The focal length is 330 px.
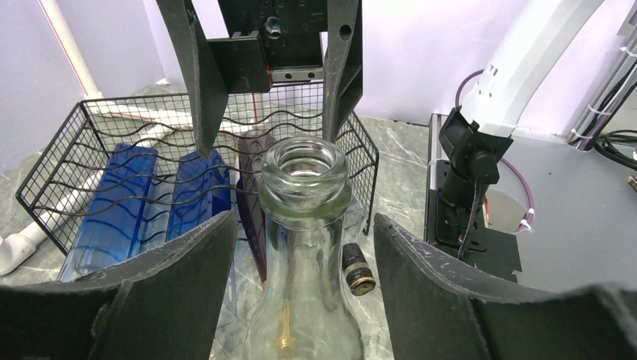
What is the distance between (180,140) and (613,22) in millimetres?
808

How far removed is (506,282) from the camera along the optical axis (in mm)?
73

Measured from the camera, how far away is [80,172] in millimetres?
559

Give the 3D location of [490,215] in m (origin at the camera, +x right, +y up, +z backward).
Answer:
(0.270, -0.053, -0.505)

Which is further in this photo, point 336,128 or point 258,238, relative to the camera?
point 258,238

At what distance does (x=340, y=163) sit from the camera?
0.108 m

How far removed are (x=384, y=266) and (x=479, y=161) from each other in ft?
1.148

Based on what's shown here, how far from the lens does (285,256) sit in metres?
0.118

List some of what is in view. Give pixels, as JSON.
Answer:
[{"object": "clear empty bottle", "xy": [304, 195]}]

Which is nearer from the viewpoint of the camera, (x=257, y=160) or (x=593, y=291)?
(x=593, y=291)

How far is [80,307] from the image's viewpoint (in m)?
0.052

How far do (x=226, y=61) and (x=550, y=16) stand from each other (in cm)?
32.4

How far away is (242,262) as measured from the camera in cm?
42.8

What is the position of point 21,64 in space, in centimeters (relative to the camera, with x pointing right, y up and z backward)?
(-51.0, 20.3, -55.3)

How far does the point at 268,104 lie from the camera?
0.754 metres

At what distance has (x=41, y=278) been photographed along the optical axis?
1.320 ft

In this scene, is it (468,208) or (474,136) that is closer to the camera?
(474,136)

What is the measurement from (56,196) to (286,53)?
48.2cm
